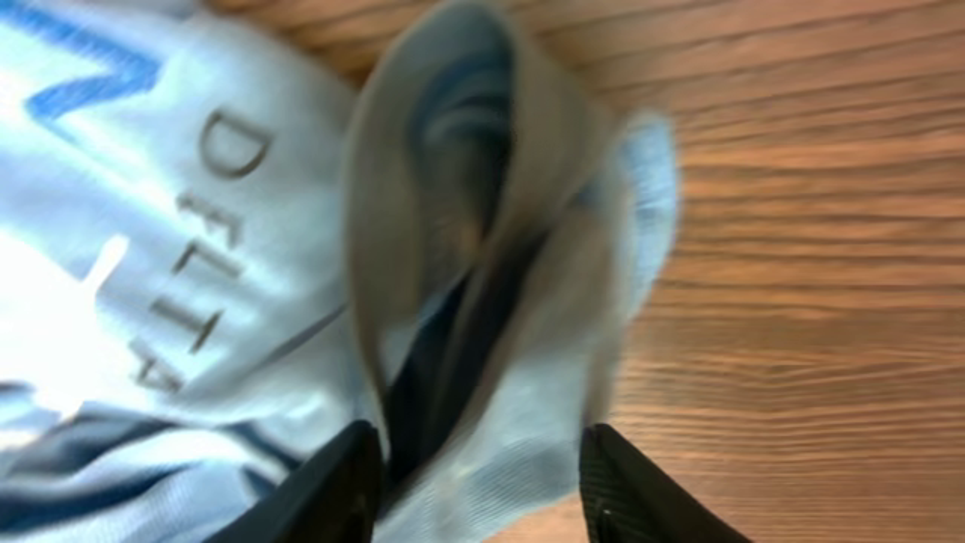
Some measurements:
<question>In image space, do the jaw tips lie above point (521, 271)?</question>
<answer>no</answer>
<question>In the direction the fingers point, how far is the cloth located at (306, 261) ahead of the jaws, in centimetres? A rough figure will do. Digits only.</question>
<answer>3</answer>
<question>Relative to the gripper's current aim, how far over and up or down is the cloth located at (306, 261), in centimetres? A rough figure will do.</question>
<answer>left: 4 / up: 3</answer>
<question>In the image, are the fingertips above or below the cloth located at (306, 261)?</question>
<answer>below</answer>
